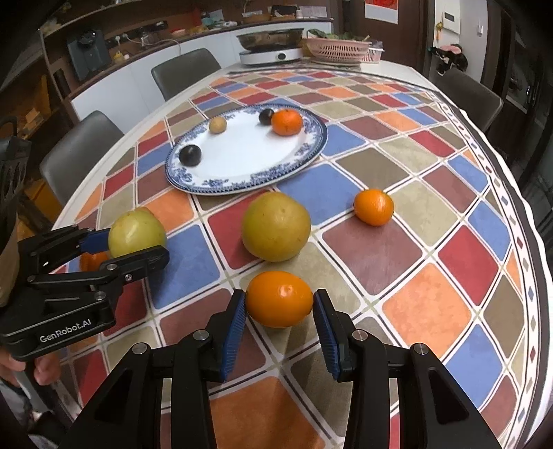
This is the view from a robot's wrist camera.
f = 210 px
[request] Is the orange near column 279, row 299 less than 20 millimeters in width? Write 1 for yes and 0 for no.
[reply] 0
[request] If someone dragged the large green fruit near column 137, row 229 to the blue-patterned white plate near column 244, row 158, would that drag bring the object closer to the camera or farther from it?
[reply] farther
[request] If the blue-patterned white plate near column 244, row 158 were picked up and set down at the large green fruit near column 137, row 229, which way would it have moved across the image: left or right?
[reply] left
[request] Compared to the orange near column 279, row 299, is the large green fruit near column 137, row 229 more to the left or to the right in this photo?
[reply] left
[request] Camera-relative depth: does the orange near column 279, row 299 move closer or farther to get to the blue-patterned white plate near column 244, row 158?
[reply] farther
[request] To land on the orange near column 279, row 299, should the large green fruit near column 137, row 229 move up or down on screen?
[reply] down
[request] If the robot picked up the large green fruit near column 137, row 229, which way would it have to carry it in the image to reach the blue-patterned white plate near column 244, row 158, down or up?
[reply] up
